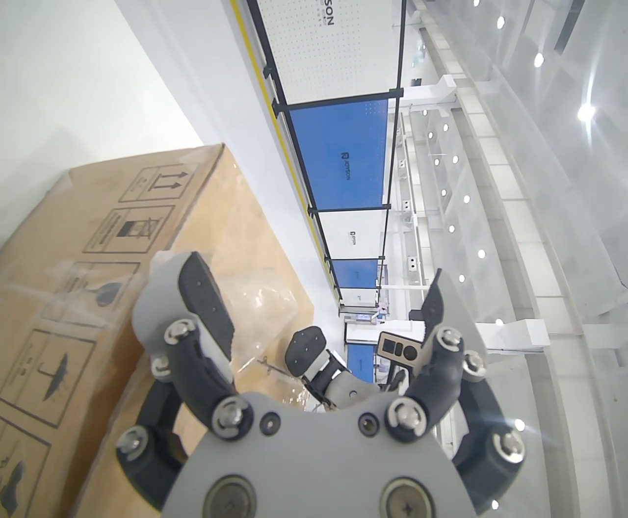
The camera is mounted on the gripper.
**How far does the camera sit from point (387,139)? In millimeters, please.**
2342

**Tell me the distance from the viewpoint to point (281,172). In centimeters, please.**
235.4

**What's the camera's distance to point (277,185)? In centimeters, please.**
226.9

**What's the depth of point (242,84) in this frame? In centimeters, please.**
159.7

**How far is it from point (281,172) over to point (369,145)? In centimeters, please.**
95.0

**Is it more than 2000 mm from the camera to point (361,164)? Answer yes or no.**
yes

